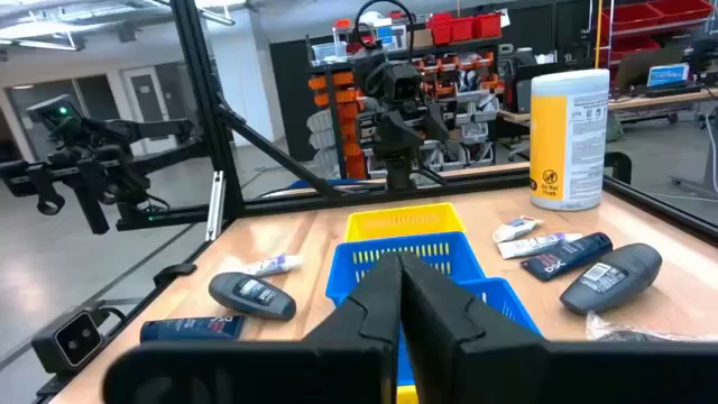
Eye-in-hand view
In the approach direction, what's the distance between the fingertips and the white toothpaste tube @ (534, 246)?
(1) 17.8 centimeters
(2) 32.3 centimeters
2

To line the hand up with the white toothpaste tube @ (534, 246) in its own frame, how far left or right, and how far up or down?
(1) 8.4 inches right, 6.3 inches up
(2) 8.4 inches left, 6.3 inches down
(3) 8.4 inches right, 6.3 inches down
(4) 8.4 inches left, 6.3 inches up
3

